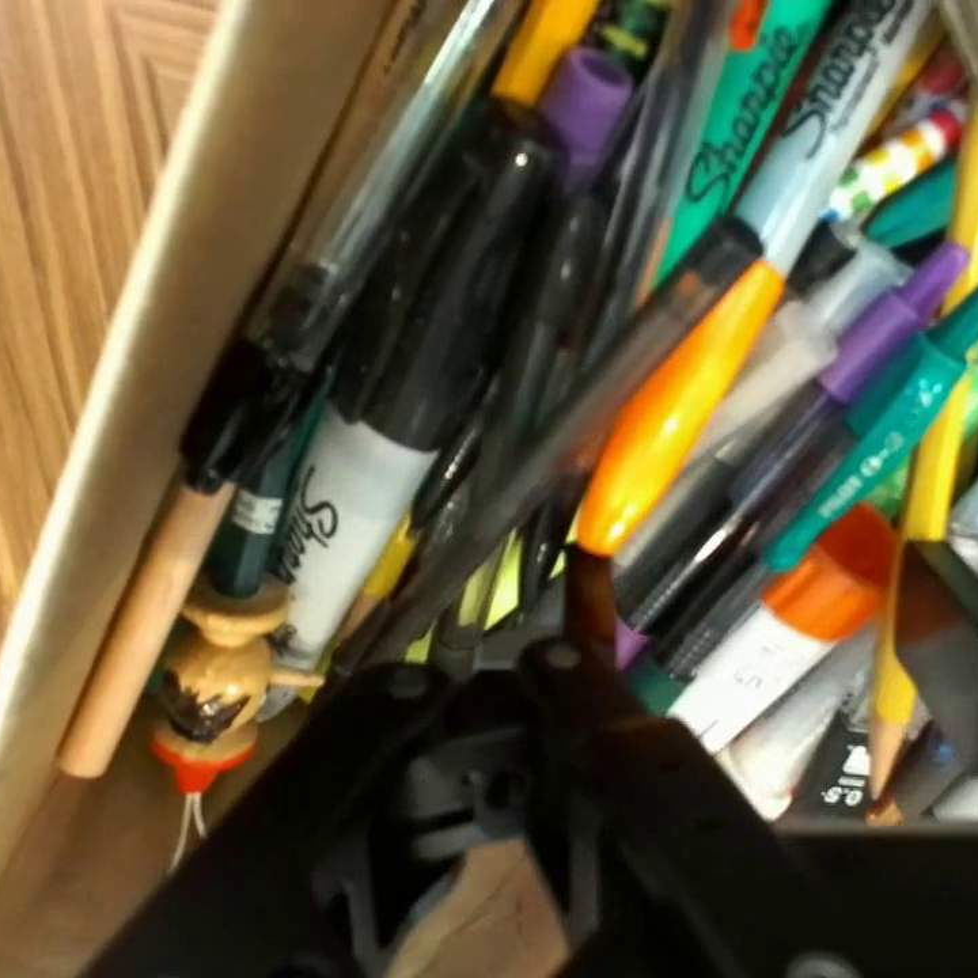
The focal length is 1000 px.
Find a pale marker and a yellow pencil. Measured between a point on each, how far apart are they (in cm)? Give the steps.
Pale marker: pixel (822, 135), depth ≈ 14.5 cm
Yellow pencil: pixel (931, 477), depth ≈ 16.5 cm
Difference across the image ≈ 5.5 cm
Depth difference = 16.5 − 14.5 = 2.0 cm
Distance = √(difference across the image² + depth difference²) = √(5.5² + 2.0²) = 5.9 cm
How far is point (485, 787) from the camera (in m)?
0.117
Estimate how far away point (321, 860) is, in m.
0.089
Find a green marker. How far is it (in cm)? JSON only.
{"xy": [743, 128], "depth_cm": 14.2}
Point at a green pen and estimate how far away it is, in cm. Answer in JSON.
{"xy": [883, 435], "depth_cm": 16.1}
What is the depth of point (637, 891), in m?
0.086
